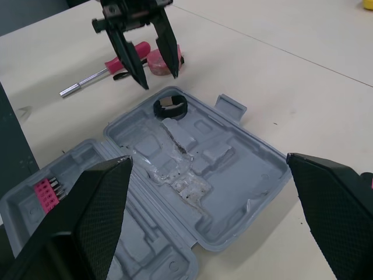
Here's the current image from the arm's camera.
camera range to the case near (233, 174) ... 23.8 cm
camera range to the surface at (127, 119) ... 30.0 cm
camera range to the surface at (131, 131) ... 29.7 cm
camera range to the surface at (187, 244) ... 19.0 cm
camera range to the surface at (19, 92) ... 40.2 cm
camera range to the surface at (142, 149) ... 27.5 cm
